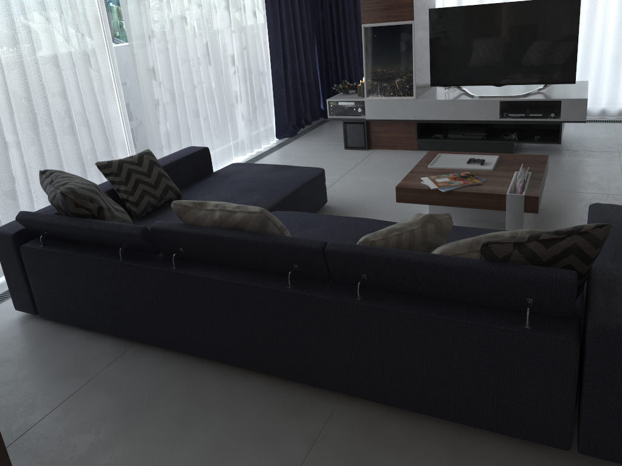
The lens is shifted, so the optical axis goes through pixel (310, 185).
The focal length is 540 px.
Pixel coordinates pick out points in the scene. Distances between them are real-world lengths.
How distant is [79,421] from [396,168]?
327 cm

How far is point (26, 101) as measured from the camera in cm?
335

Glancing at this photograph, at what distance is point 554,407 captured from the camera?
165cm

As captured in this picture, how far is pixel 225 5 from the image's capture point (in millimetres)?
5007

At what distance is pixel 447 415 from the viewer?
1.84 m

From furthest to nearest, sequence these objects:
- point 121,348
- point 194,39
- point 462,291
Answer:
point 194,39
point 121,348
point 462,291

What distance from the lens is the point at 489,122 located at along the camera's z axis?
4728mm

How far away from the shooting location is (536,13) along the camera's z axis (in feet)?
14.7

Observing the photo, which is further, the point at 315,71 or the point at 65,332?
the point at 315,71

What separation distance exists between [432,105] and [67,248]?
11.2ft

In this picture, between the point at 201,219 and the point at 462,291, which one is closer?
the point at 462,291

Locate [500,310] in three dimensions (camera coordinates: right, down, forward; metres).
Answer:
(0.61, 0.41, 1.73)

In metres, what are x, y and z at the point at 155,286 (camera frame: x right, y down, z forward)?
(-0.66, 0.43, 2.29)

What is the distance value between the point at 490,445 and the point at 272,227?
1081mm

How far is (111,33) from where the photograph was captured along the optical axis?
13.6 ft

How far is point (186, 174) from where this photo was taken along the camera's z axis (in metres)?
3.79

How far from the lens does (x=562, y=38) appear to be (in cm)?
445

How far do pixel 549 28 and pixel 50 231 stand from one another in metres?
4.04

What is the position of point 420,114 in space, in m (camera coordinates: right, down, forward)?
(1.02, -0.66, 4.98)

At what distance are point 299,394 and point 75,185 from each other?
140 cm

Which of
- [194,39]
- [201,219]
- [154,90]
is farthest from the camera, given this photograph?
[194,39]

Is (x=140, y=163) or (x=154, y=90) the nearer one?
(x=140, y=163)

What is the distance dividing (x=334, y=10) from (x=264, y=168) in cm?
328
